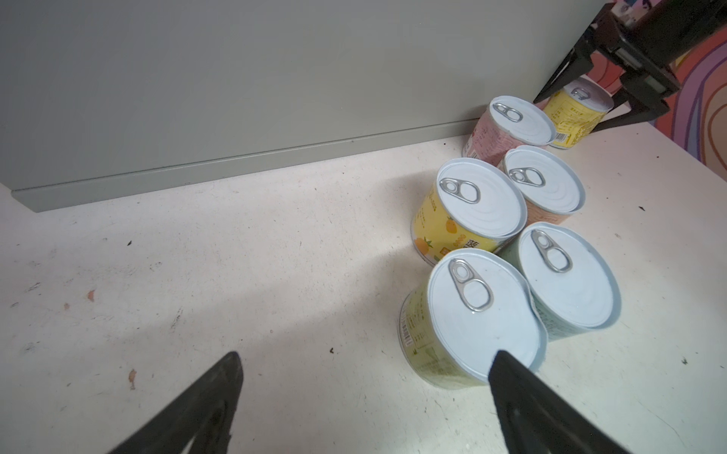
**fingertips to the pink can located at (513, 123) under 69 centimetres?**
yes

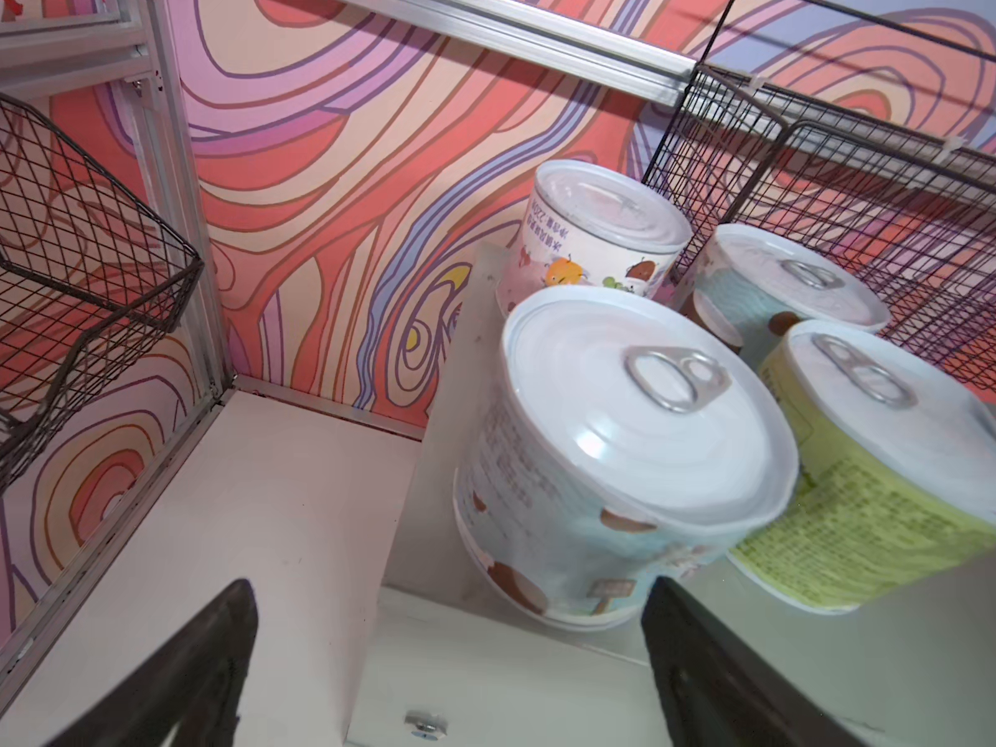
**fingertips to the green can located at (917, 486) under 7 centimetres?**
no

